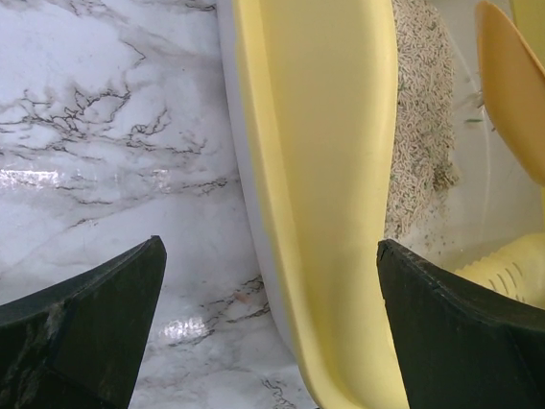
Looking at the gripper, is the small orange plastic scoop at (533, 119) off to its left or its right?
right
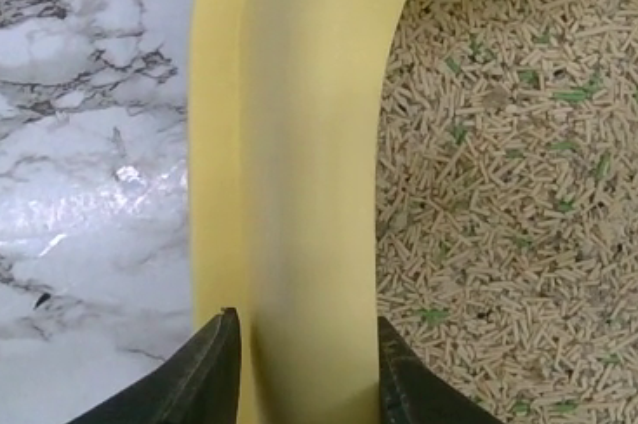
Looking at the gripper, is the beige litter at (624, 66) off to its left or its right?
right
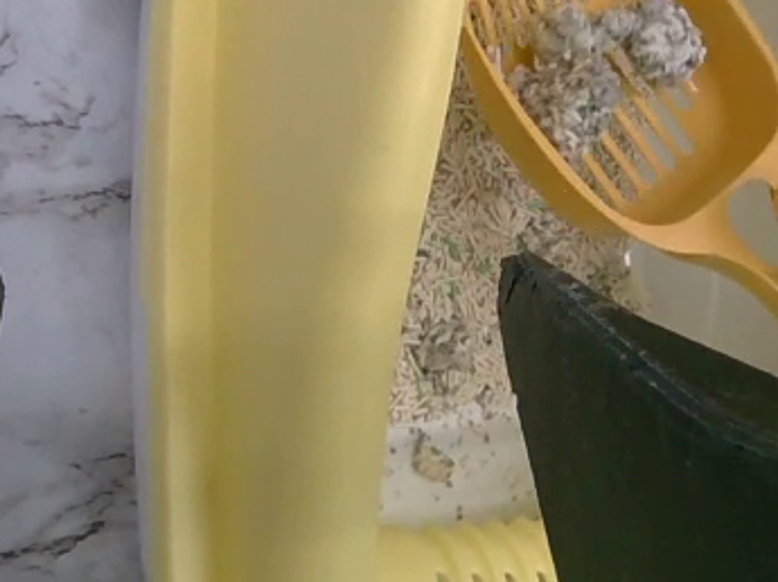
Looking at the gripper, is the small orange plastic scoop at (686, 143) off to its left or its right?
right
